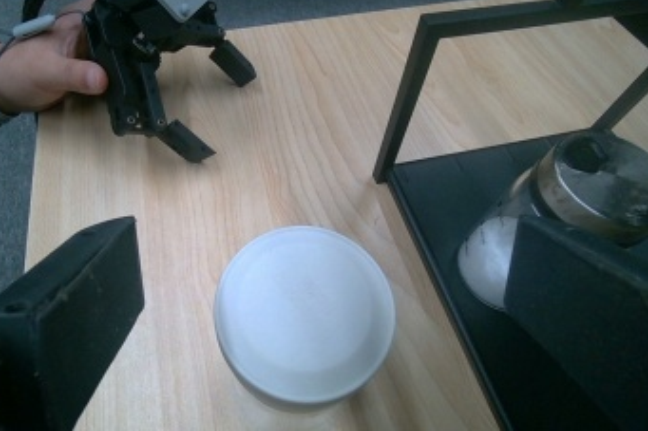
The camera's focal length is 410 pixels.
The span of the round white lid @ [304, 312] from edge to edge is 5.4 centimetres.
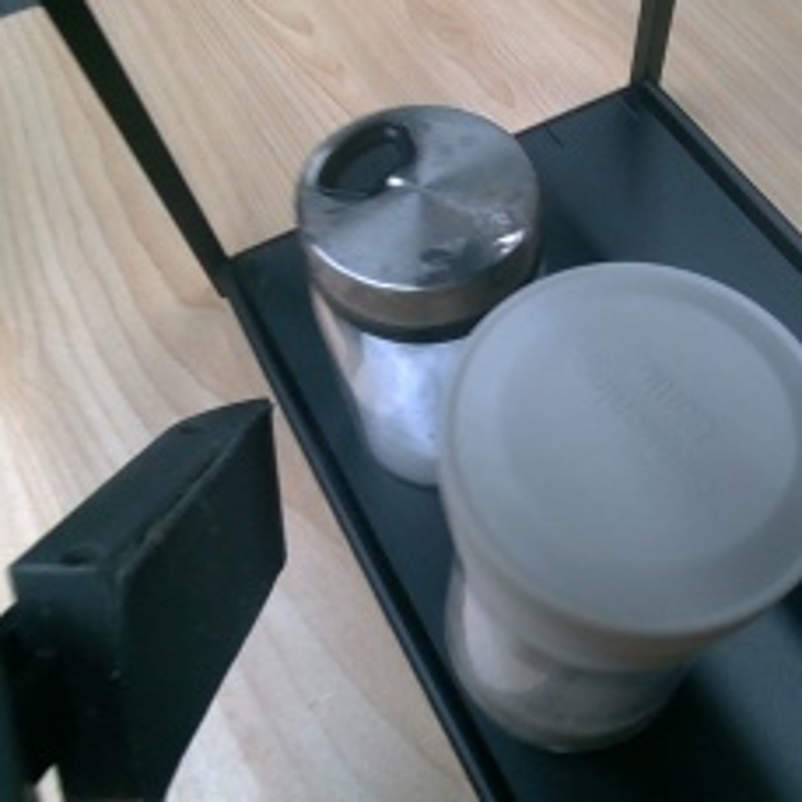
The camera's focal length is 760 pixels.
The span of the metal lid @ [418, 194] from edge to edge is 4.9 centimetres.
